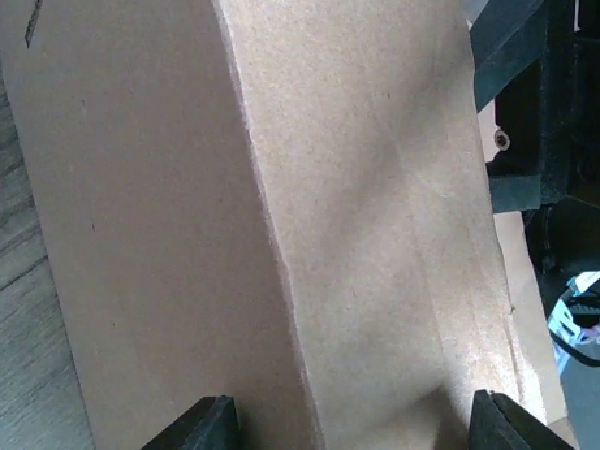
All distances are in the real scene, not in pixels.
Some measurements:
Tell me the distance between the spot at (281, 63) and the spot at (5, 396). Write numbers in words. twenty centimetres
Compare the depth of the spot at (273, 392) and the spot at (579, 422). Which is farther? the spot at (579, 422)
how much deeper in the frame is the spot at (5, 396) than the spot at (495, 371)
Write numbers in words. eleven centimetres
The spot at (224, 243) and the spot at (495, 371): distance? Write numbers in words. six centimetres
please estimate depth for the spot at (281, 63)
Write numbers in words. eight centimetres
